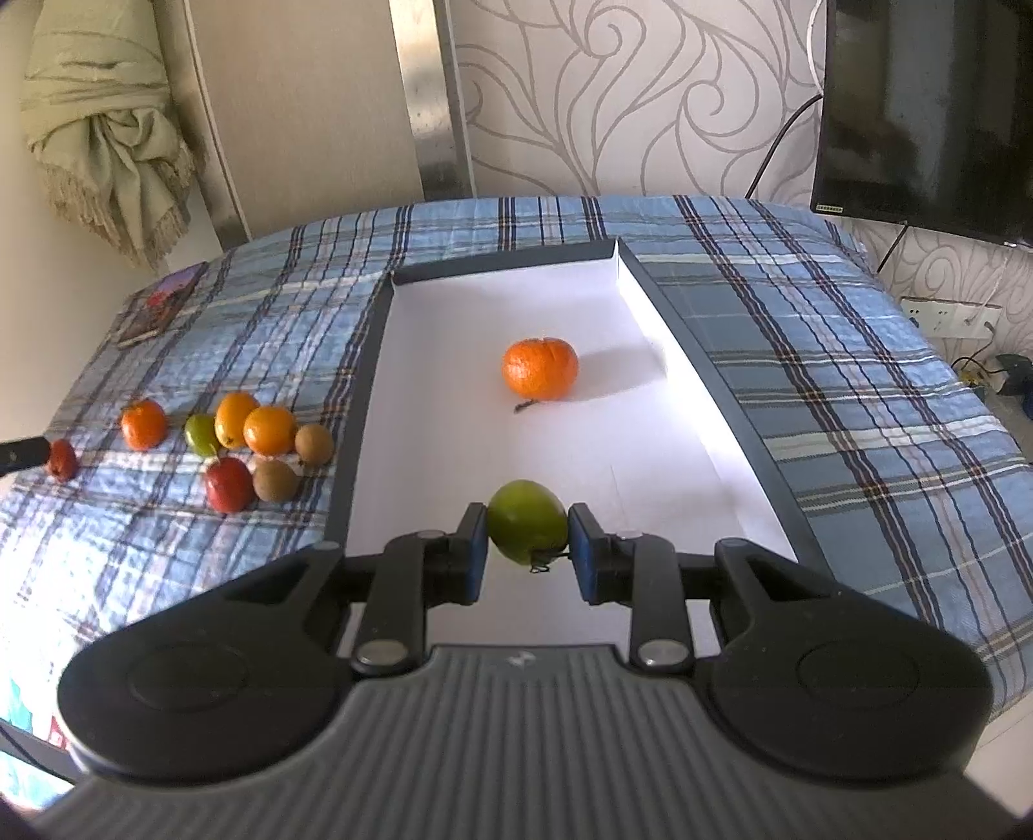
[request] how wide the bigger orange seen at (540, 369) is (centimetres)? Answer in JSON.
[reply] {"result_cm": 4.0}
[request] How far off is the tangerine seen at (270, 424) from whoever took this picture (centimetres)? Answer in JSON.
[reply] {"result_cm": 25.2}
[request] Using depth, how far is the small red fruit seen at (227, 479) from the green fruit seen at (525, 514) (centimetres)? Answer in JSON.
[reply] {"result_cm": 18.6}
